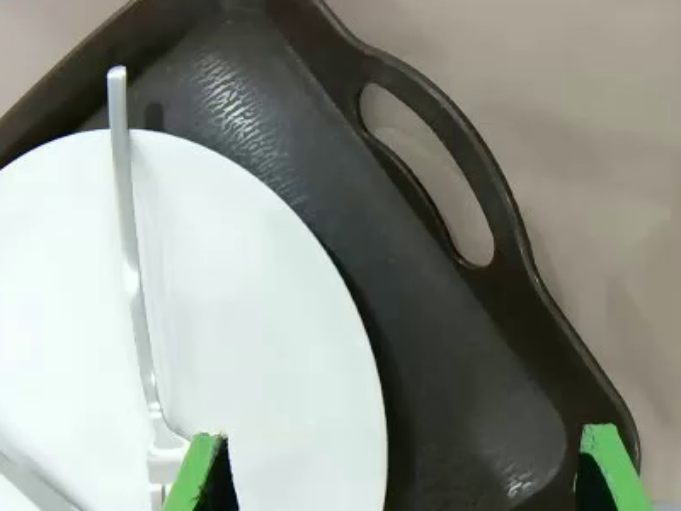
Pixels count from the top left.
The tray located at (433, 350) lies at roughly 236 millimeters from the camera.
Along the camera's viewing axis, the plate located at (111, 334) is 258 millimeters out.
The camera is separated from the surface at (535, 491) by 220 millimeters.
